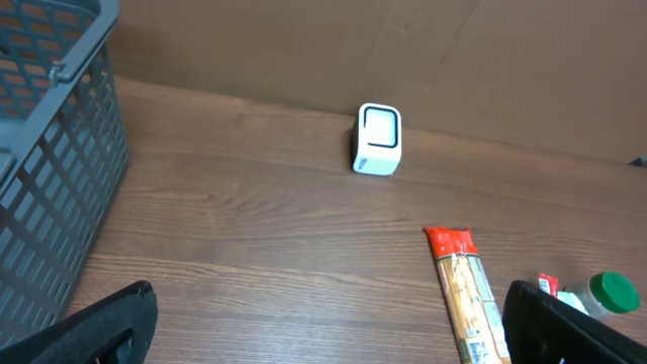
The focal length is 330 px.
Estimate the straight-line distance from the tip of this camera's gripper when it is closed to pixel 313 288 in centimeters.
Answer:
44.7

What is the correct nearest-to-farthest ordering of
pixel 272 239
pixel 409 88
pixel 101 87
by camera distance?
pixel 101 87 < pixel 272 239 < pixel 409 88

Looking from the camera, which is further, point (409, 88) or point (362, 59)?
point (409, 88)

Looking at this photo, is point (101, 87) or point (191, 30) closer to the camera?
point (101, 87)

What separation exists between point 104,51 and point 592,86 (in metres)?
0.881

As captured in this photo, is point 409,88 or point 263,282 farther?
point 409,88

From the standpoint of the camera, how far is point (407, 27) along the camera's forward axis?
1.945 feet

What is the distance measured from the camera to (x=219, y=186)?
0.585 m

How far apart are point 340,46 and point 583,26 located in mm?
437

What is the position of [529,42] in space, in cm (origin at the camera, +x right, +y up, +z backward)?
(38.3, 26.3, -61.0)

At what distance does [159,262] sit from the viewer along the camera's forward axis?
49.1 cm

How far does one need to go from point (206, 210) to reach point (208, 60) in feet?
1.038

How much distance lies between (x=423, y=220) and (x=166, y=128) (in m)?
0.529

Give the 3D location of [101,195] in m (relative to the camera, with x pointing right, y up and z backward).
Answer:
(-0.312, -0.018, -0.454)

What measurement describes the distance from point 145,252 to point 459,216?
575mm

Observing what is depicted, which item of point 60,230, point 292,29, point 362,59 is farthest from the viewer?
point 362,59

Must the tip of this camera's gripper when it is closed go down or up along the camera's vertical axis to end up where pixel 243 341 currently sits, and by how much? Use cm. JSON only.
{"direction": "down", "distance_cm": 18.8}

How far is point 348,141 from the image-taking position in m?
0.718

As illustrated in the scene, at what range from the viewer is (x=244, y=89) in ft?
2.361

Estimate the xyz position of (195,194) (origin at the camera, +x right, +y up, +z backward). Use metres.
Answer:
(-0.225, -0.020, -0.567)

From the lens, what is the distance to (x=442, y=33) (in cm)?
60.0

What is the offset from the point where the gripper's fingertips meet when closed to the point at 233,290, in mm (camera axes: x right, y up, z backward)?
(-138, -128, -397)

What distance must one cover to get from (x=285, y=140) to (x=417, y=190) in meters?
0.292

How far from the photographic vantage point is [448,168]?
74.1 centimetres

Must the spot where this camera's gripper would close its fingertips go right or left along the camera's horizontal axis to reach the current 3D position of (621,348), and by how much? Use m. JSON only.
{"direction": "right", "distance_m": 0.055}

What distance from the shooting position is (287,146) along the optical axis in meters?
0.673

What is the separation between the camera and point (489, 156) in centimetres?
79.4
